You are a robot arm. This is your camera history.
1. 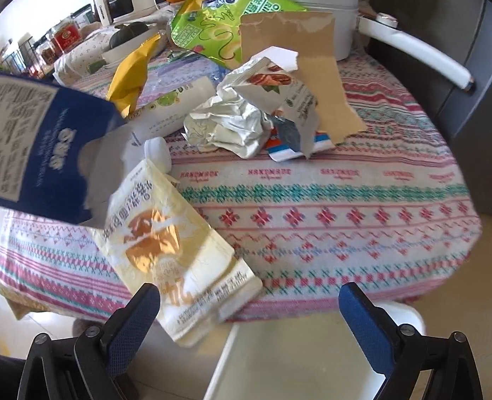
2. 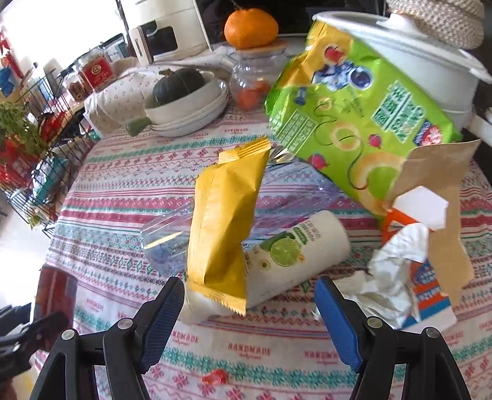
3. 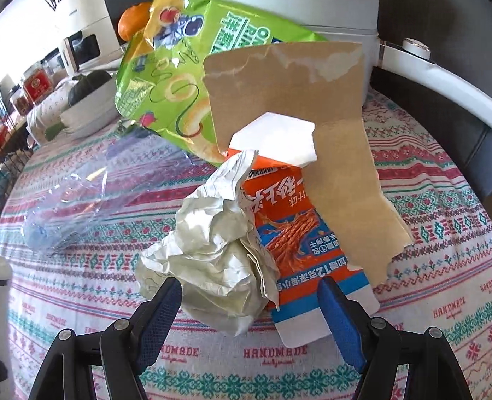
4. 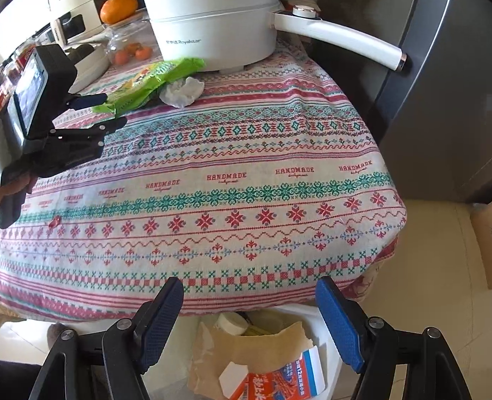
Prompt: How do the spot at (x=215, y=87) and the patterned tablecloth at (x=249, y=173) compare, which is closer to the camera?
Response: The patterned tablecloth at (x=249, y=173).

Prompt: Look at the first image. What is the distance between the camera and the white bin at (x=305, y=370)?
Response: Roughly 205 mm from the viewpoint.

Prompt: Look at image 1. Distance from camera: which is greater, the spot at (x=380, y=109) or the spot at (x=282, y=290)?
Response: The spot at (x=380, y=109), I'd say.

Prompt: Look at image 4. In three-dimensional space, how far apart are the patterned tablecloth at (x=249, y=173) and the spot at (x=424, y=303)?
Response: Close to 601 mm.

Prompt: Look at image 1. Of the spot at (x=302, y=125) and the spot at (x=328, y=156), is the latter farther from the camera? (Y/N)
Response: Y

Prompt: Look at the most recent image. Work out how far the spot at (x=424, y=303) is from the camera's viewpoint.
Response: That's 398 mm.

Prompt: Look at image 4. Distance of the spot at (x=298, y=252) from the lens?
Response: 175 mm from the camera.

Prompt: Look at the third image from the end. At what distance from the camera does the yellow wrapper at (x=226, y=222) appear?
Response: Approximately 130 mm.

